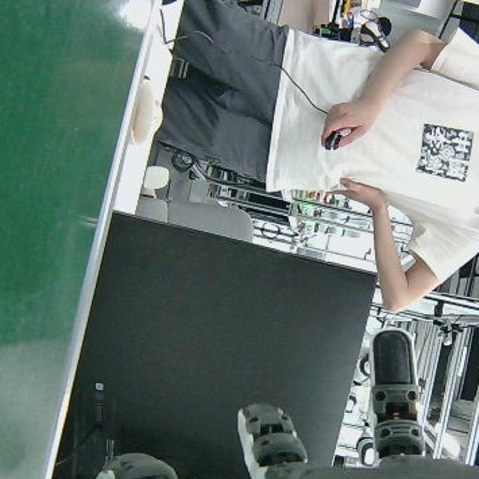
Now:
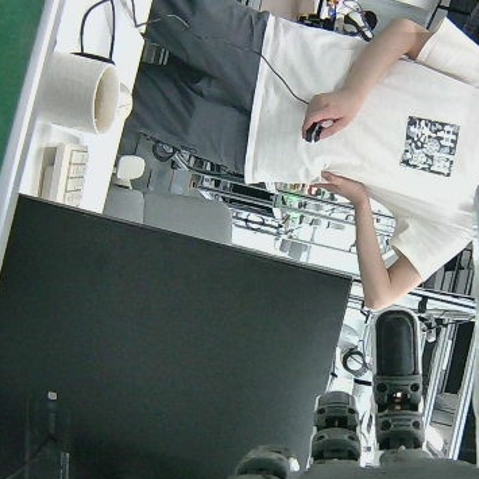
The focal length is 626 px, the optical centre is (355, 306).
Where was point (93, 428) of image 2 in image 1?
[137, 417]
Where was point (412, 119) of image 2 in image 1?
[427, 126]
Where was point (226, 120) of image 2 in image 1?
[248, 131]
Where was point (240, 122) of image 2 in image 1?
[262, 132]
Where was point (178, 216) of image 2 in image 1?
[201, 224]
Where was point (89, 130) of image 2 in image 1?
[129, 141]
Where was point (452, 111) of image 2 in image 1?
[466, 118]
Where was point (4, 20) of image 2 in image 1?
[118, 52]
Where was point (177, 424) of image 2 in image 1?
[215, 412]
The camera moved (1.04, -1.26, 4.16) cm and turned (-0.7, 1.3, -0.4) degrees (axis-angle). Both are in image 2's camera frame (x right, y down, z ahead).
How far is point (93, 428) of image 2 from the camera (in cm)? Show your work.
In image 1: (137, 417)
Lens distortion: small
Without the rotation = (137, 417) rotated by (0.7, -1.3, 0.4) degrees = (121, 408)
Parallax in x = 121 - 93 = 28 px
Pixels from centre = 121 - 355 = -234 px
Depth = (focal length * move right - pixels from centre * move ahead) / parallax = (626 * 1.04 - (-234) * 4.16) / 28 = (651.04 - (-973.44)) / 28 = 1624.48 / 28 = 58.0 cm
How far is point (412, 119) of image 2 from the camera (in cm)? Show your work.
In image 1: (427, 126)
Lens distortion: small
Without the rotation = (427, 126) rotated by (0.7, -1.3, 0.4) degrees = (414, 119)
Parallax in x = 414 - 412 = 2 px, too small to triangulate
Depth by eye: about 143.7 cm
